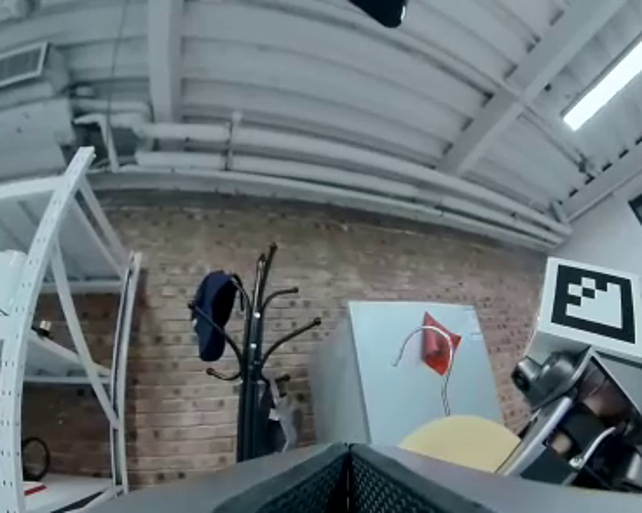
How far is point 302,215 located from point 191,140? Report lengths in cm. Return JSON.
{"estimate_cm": 75}

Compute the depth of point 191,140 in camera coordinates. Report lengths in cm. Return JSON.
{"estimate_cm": 124}

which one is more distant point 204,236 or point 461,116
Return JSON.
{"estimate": "point 461,116"}

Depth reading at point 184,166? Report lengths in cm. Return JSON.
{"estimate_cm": 133}

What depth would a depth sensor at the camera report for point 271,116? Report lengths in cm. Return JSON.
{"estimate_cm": 159}

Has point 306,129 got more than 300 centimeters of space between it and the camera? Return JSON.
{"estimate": false}

